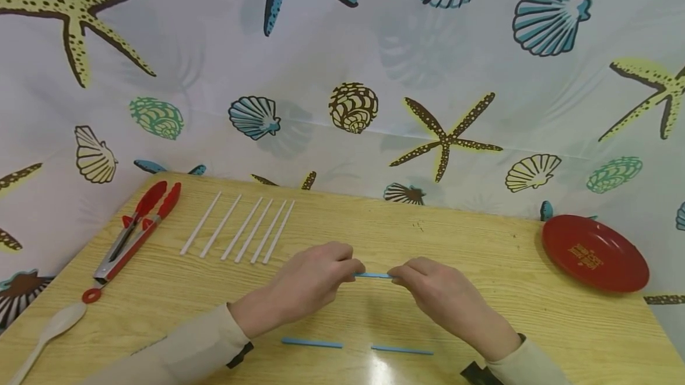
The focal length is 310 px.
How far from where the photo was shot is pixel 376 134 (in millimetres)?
557

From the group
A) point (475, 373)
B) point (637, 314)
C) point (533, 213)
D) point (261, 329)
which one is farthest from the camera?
point (533, 213)

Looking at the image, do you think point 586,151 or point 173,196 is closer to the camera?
point 586,151

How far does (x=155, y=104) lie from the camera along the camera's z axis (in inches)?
22.01

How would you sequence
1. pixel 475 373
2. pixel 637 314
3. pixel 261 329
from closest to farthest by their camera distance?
pixel 261 329 → pixel 475 373 → pixel 637 314

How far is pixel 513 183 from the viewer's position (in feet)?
1.97

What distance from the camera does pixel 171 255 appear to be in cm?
54.9

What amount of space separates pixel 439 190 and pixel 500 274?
0.21 m

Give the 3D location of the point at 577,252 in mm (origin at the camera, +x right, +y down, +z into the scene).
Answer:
(483, 138, 599)

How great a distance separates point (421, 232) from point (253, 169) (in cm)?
37.7

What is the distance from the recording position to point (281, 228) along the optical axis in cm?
60.2

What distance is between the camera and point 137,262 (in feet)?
1.76

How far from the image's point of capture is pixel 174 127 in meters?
0.60

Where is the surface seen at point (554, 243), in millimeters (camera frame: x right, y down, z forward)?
(442, 117, 610)

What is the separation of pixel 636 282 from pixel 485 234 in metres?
0.29

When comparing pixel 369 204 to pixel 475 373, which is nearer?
pixel 475 373

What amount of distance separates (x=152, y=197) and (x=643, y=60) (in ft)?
2.74

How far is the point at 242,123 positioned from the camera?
0.57 m

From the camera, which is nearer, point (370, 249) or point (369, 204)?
point (370, 249)

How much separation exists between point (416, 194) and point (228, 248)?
1.259 ft

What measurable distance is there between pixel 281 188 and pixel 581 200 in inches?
24.92

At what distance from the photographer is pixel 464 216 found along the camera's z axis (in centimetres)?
65.5

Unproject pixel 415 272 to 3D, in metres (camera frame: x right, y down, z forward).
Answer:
(0.090, 0.110, 0.375)
